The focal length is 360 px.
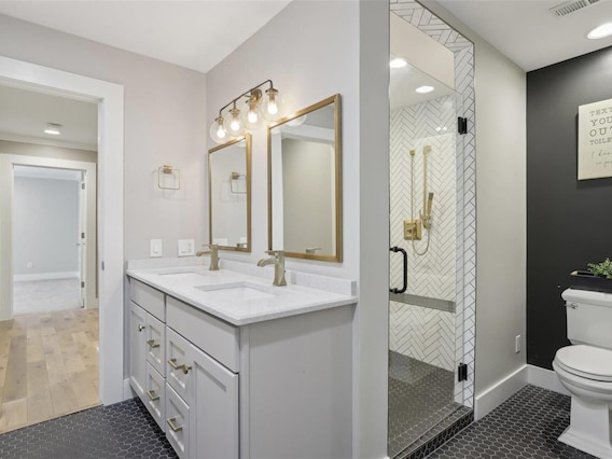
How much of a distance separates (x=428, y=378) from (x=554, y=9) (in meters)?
2.49

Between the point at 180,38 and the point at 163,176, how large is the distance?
36.2 inches

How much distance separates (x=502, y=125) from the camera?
239cm

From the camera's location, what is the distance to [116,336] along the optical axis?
2.41 m

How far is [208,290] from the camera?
6.14 ft

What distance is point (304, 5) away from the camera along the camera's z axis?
1810 millimetres

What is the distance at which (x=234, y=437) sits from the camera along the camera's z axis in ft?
4.19

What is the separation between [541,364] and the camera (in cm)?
256

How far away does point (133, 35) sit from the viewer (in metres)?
2.27

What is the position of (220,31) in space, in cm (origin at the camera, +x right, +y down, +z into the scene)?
(-53, -122, 221)

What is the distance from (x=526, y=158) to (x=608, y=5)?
39.9 inches

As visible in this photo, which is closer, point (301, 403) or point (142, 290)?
point (301, 403)

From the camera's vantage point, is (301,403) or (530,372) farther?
(530,372)

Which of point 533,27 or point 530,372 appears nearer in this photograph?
point 533,27

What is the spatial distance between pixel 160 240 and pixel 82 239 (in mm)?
3240

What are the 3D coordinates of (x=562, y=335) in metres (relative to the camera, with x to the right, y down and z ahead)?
(1.81, 0.75, 2.46)

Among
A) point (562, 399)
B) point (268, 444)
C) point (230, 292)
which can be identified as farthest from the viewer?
point (562, 399)

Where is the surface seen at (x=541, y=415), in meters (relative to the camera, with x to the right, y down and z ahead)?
(1.45, 1.15, 2.16)

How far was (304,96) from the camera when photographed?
182cm

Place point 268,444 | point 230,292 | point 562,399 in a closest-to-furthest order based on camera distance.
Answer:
point 268,444 → point 230,292 → point 562,399

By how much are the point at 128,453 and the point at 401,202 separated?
254 centimetres

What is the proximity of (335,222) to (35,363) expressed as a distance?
3.04m

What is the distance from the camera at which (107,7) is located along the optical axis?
1994 mm
